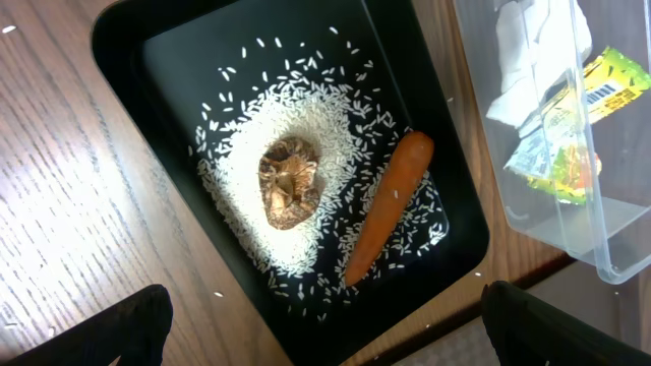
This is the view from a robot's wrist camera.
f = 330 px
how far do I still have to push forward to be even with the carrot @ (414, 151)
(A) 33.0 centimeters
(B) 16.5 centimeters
(B)

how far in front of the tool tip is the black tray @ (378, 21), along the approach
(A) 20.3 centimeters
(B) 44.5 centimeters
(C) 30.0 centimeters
(A)

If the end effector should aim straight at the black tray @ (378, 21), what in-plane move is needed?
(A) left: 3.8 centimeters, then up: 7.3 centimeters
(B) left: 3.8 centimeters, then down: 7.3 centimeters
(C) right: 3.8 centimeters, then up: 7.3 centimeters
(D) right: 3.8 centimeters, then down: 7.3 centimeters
(C)

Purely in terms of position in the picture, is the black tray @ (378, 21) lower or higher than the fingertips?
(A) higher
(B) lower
(A)

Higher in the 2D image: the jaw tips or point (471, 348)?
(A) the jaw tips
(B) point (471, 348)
(A)

